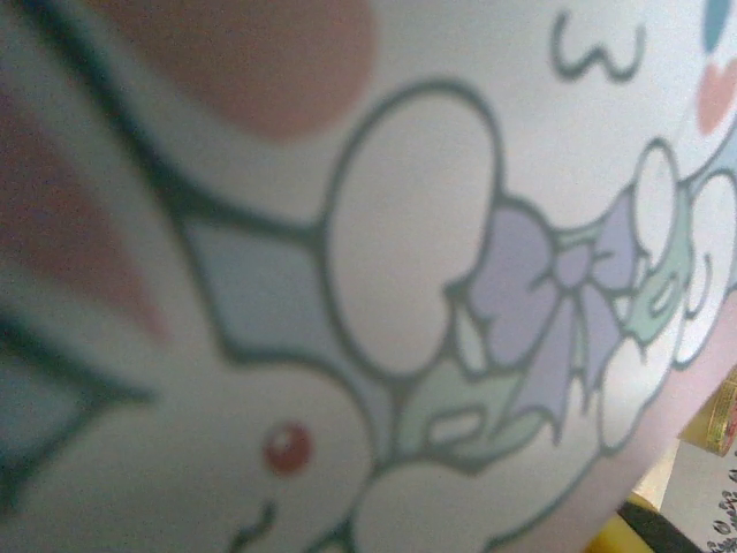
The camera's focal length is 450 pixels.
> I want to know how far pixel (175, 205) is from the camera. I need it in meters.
Roughly 0.046 m.
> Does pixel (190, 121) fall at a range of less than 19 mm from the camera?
no
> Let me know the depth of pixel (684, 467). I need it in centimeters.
It's roughly 50.2 cm from the lens.
